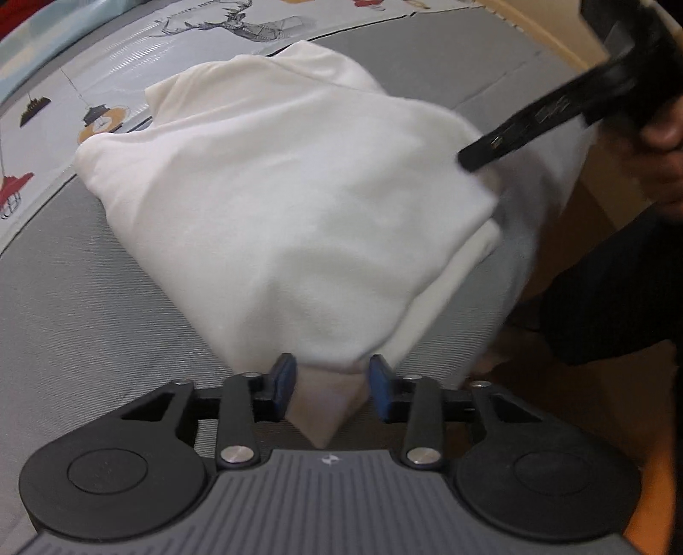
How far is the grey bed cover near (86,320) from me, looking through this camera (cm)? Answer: About 17.2 cm from the camera.
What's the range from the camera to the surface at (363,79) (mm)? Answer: The depth is 211 mm.
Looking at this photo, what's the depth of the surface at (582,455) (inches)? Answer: Approximately 1.9 in.
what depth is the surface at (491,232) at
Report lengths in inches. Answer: About 8.0 in.
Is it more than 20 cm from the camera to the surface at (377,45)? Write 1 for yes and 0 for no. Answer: 1
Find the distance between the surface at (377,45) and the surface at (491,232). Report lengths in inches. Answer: My estimate is 12.4 in.
